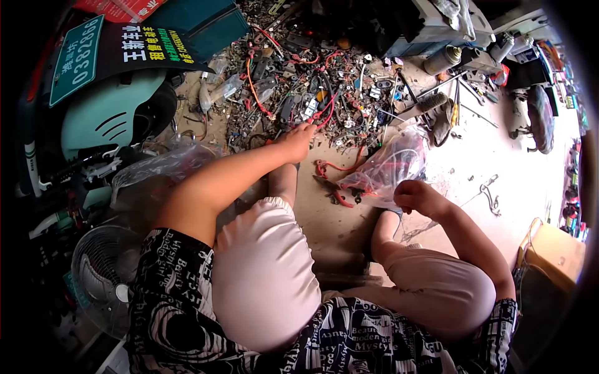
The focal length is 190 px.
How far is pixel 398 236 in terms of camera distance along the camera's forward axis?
0.58m

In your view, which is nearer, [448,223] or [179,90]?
[448,223]

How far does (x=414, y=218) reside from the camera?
576 mm

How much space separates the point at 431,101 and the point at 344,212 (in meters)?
0.45

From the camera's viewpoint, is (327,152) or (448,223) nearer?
(448,223)

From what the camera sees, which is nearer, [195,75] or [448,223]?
[448,223]

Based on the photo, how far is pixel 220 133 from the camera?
1.819 ft

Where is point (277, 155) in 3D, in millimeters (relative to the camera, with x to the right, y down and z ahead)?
(-47, -45, 363)

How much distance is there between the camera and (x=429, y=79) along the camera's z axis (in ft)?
1.58

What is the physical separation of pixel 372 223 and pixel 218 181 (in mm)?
500

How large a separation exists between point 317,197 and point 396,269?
12.26 inches

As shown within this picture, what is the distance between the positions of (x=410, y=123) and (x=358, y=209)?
0.32 m

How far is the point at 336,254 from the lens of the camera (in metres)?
0.60

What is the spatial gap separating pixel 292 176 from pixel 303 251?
30.3 cm

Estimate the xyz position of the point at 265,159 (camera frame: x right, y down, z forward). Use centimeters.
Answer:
(-6.4, -3.7, 33.8)

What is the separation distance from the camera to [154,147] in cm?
42.4

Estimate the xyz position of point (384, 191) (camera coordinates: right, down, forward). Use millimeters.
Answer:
(231, 32, 504)

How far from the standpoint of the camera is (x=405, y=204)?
1.143 ft

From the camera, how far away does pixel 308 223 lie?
598mm

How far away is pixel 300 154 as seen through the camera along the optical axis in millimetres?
415

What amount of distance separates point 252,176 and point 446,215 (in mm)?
356
